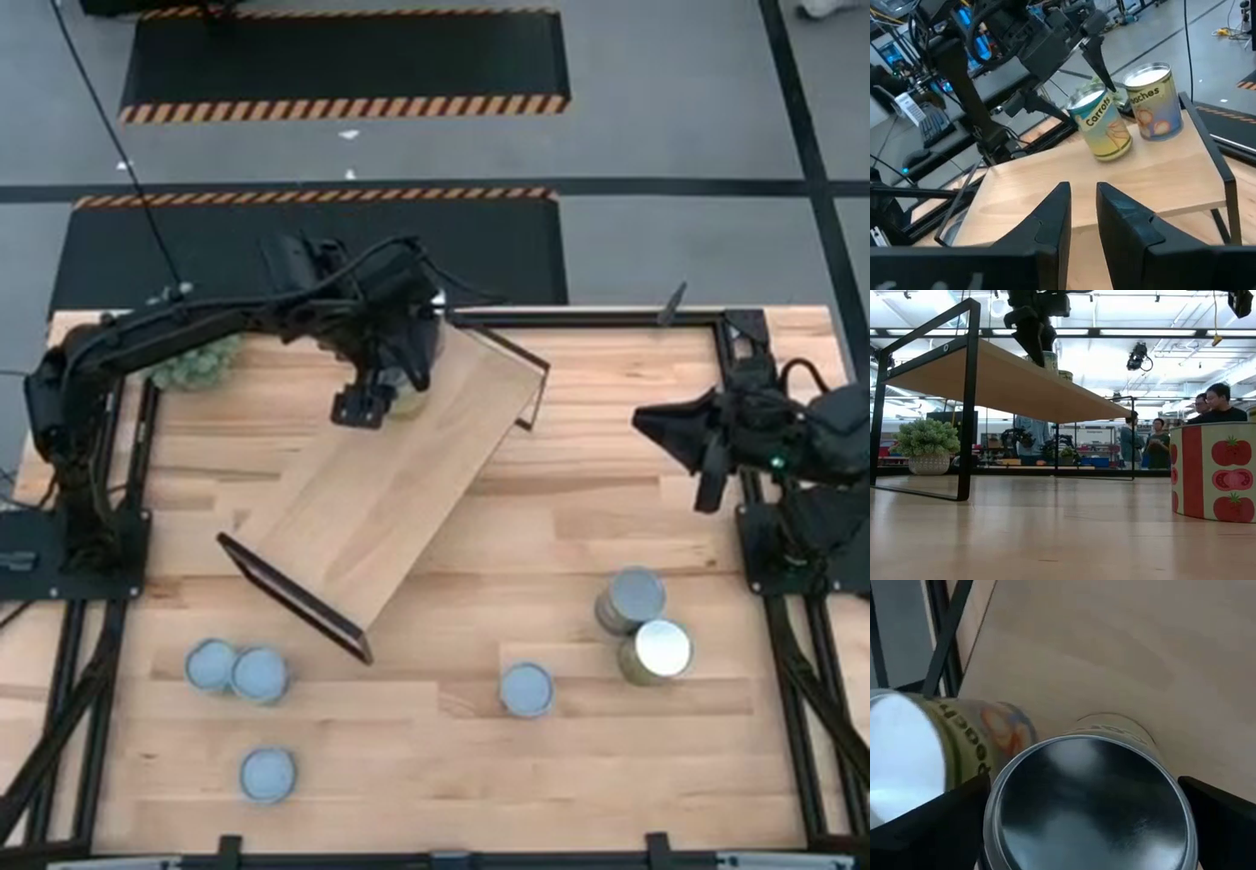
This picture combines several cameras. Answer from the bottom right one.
How far away from the viewer does the can at (1088, 814) sit (centimeters)? No need to be exact. Number only.
Answer:
9
